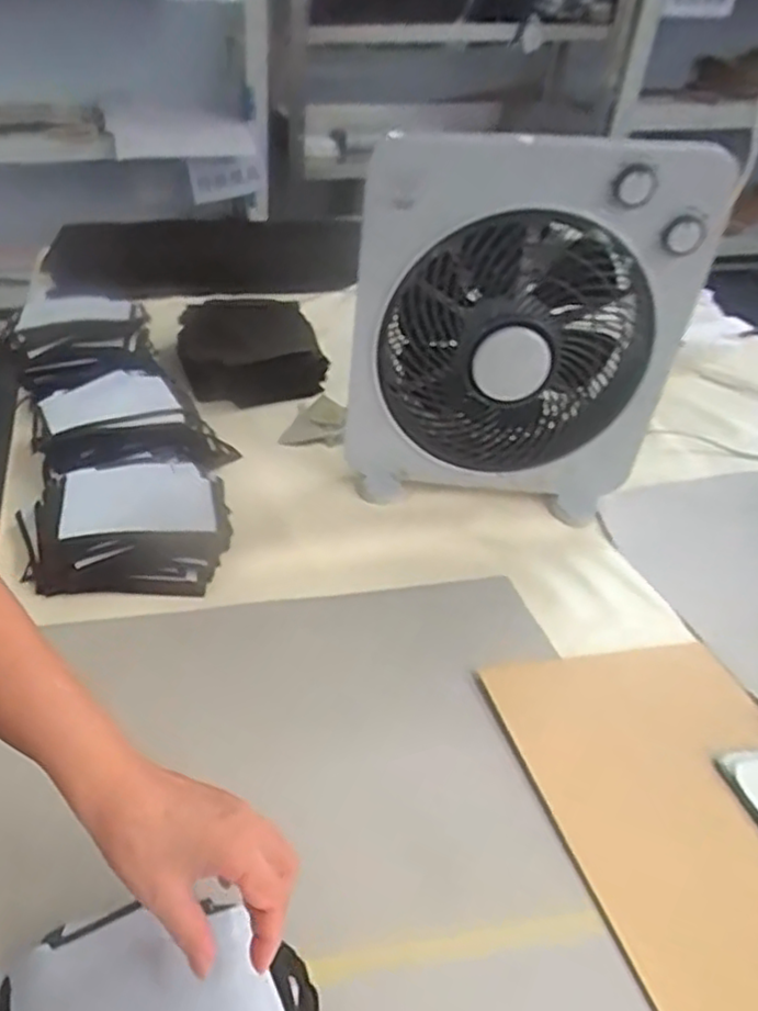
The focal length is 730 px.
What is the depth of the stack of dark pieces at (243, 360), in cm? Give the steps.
Opposite edges: (177, 357), (326, 357)
Physical size ≈ 22.3 cm
Size in pixels = 326 − 177 = 149 px
Distance = focal length × physical size ÷ size in pixels = 730 × 22.3 ÷ 149 = 109.3 cm
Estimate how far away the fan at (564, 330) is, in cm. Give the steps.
Opposite edges: (358, 251), (717, 251)
Physical size ≈ 37.8 cm
Size in pixels = 717 − 358 = 359 px
Distance = focal length × physical size ÷ size in pixels = 730 × 37.8 ÷ 359 = 76.9 cm
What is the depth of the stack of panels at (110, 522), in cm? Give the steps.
Opposite edges: (19, 528), (232, 528)
Physical size ≈ 22.8 cm
Size in pixels = 232 − 19 = 213 px
Distance = focal length × physical size ÷ size in pixels = 730 × 22.8 ÷ 213 = 78.1 cm
